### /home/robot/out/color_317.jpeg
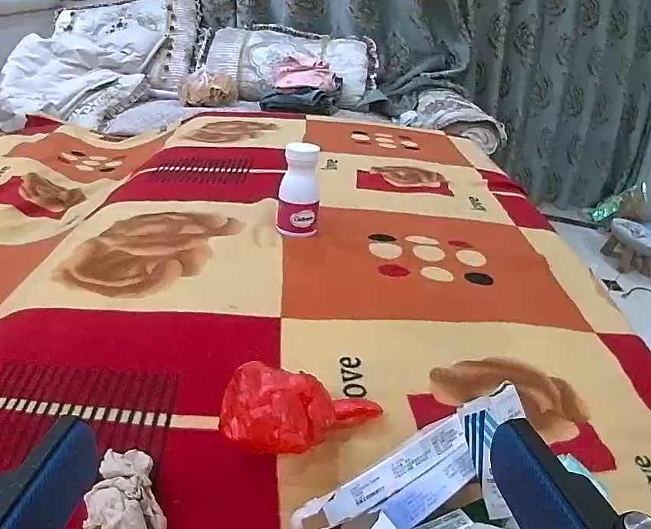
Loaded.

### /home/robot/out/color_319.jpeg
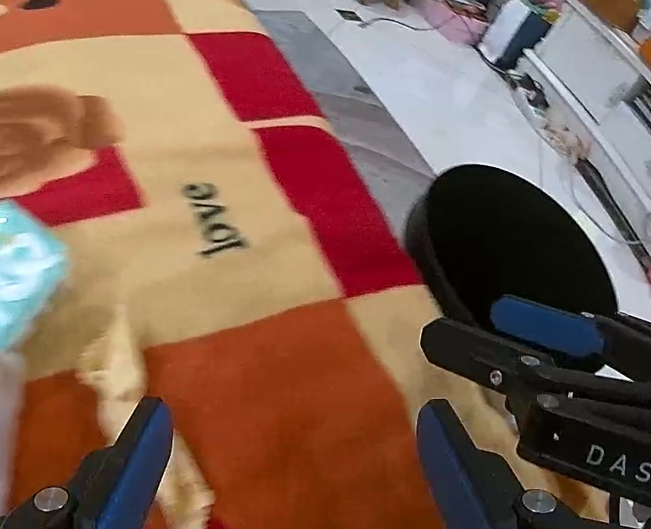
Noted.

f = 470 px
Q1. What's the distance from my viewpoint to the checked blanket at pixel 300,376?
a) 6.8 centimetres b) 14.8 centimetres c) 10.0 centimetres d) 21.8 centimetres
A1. d

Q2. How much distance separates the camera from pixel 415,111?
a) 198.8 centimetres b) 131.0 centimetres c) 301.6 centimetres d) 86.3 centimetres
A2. b

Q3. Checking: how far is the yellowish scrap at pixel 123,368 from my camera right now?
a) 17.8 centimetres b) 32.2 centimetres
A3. a

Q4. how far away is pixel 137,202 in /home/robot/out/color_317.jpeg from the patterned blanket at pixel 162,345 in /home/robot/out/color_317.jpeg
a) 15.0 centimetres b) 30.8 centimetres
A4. b

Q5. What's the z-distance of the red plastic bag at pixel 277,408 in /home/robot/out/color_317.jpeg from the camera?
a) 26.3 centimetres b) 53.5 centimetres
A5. a

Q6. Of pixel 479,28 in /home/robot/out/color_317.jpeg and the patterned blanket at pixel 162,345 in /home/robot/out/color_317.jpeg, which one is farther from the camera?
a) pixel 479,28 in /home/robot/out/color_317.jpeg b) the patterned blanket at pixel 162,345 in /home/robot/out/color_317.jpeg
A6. a

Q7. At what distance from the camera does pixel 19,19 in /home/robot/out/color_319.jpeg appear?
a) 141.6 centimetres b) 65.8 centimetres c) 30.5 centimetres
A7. c

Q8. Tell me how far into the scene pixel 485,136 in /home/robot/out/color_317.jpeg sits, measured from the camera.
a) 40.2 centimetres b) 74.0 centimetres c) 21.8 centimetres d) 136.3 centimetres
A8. d

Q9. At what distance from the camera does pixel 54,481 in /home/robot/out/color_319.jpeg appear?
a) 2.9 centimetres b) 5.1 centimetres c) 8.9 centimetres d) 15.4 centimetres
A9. d

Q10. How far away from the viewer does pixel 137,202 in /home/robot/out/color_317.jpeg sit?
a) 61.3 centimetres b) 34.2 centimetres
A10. a

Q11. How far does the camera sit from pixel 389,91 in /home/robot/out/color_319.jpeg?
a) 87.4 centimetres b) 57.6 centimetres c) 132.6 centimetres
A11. c

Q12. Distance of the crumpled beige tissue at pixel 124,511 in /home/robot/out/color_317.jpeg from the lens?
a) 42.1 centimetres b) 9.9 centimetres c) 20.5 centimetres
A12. c

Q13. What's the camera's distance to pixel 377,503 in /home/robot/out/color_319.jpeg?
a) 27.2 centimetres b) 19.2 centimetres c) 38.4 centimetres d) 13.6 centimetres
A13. b

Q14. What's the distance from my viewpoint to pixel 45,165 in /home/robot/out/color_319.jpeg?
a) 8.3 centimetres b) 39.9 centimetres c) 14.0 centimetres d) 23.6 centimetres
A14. d

